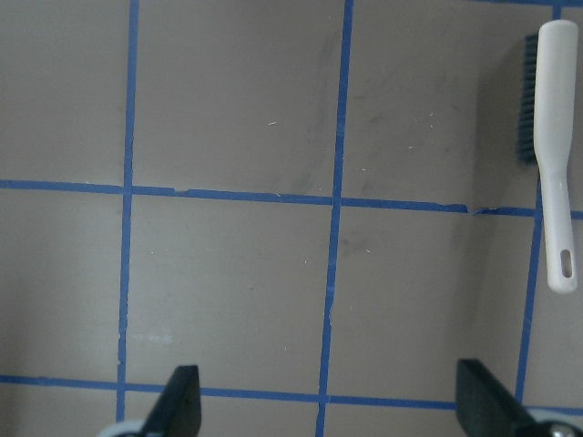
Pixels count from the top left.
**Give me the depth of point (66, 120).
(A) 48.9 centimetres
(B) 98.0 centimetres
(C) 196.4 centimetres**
(A)

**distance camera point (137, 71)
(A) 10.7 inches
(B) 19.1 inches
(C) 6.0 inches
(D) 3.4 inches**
(B)

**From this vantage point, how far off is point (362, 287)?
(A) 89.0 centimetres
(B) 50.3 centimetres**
(B)

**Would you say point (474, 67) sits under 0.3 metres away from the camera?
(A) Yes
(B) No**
(B)

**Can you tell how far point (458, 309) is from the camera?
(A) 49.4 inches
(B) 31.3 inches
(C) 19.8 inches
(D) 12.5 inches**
(C)

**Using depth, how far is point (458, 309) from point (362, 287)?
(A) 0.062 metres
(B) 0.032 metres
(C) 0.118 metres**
(C)

